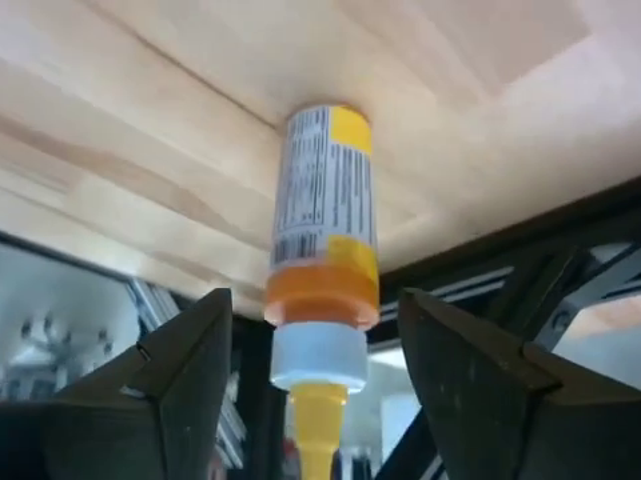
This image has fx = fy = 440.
**How does the arm need to move the fingertips, in the gripper frame, to reach the small bottle in cm?**
Left by 0.0 cm, up by 0.2 cm and forward by 1.4 cm.

**Give me the range from the camera to the yellow nozzle.
[A] 4.2 cm
[B] 2.6 cm
[C] 6.9 cm
[D] 11.4 cm**
D

